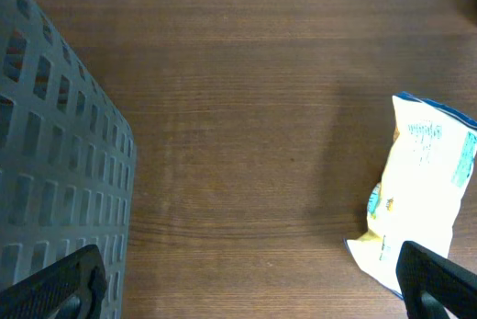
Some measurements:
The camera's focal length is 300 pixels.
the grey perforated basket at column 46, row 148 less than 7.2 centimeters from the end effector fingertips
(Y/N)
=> N
